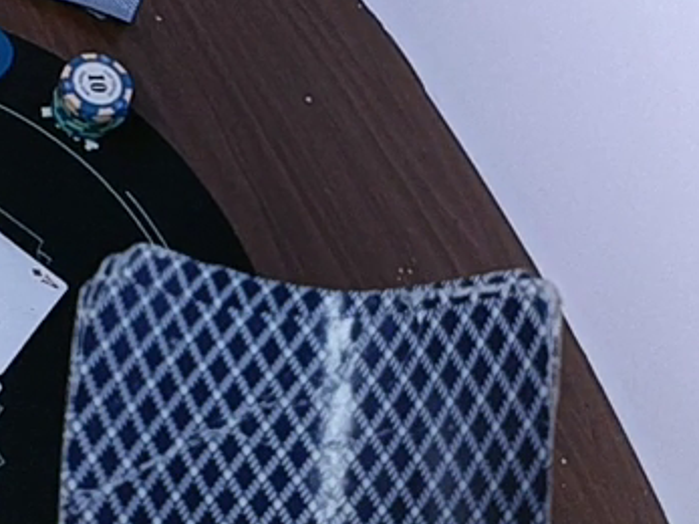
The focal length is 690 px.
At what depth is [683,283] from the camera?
51.2 cm

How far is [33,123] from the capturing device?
0.348 metres

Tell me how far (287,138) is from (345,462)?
41.4 cm

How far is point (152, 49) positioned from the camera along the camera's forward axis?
0.423 meters

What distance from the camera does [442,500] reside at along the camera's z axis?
0.063m

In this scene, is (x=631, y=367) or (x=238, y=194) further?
(x=631, y=367)

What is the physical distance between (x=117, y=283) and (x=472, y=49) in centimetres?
53.3

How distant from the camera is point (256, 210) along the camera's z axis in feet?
1.387

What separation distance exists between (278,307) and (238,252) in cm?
33.6

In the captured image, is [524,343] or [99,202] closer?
[524,343]

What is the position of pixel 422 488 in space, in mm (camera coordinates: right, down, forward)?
(7, 22, 63)

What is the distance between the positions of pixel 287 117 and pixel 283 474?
16.77 inches

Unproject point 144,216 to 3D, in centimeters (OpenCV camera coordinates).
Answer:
(-11.5, -2.6, 37.1)

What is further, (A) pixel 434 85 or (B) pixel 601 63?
(A) pixel 434 85

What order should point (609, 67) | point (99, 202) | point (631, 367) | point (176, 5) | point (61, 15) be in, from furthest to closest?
1. point (631, 367)
2. point (609, 67)
3. point (176, 5)
4. point (61, 15)
5. point (99, 202)

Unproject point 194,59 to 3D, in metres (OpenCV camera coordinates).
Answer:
(-0.103, -0.137, 0.440)

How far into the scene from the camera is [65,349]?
1.035 ft

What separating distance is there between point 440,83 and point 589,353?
271 mm

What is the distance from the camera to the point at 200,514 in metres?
0.060

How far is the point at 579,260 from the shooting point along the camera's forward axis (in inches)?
22.19

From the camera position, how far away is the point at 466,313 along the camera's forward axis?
0.069 meters

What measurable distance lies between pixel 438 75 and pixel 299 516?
21.99 inches

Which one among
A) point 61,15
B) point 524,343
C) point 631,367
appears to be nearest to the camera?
point 524,343
